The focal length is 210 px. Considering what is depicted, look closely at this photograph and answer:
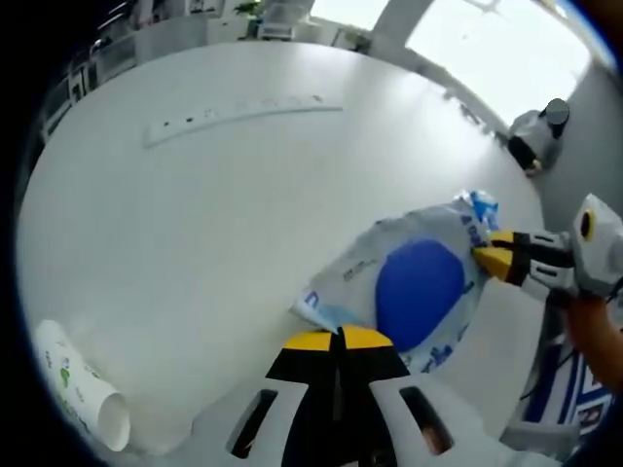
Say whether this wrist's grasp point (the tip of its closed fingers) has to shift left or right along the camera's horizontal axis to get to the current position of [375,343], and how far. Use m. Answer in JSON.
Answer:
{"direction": "right", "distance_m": 0.024}

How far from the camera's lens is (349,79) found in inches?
15.41

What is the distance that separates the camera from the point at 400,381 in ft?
0.193

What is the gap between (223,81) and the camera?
0.246 metres

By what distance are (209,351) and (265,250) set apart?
8.5 cm

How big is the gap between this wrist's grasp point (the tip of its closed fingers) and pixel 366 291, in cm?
3.2

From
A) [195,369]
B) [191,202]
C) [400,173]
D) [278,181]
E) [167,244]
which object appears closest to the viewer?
[195,369]

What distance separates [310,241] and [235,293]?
7.1 centimetres

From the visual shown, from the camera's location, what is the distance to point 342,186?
0.204 metres

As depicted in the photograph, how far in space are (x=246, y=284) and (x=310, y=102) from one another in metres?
0.281

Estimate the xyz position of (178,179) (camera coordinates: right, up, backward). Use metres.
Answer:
(-0.142, 0.056, -0.147)

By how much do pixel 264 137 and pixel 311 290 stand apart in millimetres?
179

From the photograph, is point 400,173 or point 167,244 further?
point 400,173

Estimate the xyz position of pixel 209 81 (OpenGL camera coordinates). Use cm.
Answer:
(-21.6, 28.2, -23.7)

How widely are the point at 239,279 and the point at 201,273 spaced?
3.0cm

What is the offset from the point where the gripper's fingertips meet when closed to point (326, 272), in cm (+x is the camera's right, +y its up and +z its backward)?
(0.0, 3.0, -0.2)

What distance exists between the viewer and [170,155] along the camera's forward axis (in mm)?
154

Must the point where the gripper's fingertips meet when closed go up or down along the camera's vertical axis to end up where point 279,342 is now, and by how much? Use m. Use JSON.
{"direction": "down", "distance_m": 0.018}

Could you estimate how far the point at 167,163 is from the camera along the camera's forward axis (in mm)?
149

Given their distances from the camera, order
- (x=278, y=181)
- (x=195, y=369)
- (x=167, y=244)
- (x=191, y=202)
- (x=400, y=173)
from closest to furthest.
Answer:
(x=195, y=369) < (x=167, y=244) < (x=191, y=202) < (x=278, y=181) < (x=400, y=173)

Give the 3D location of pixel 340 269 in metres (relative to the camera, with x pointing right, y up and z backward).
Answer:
(0.006, -0.019, -0.130)

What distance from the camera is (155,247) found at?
11.7 centimetres

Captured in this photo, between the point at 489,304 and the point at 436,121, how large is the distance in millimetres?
493

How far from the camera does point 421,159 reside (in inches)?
11.62

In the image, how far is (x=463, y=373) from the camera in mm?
151

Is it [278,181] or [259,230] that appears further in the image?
[278,181]

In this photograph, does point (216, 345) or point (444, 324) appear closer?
point (216, 345)
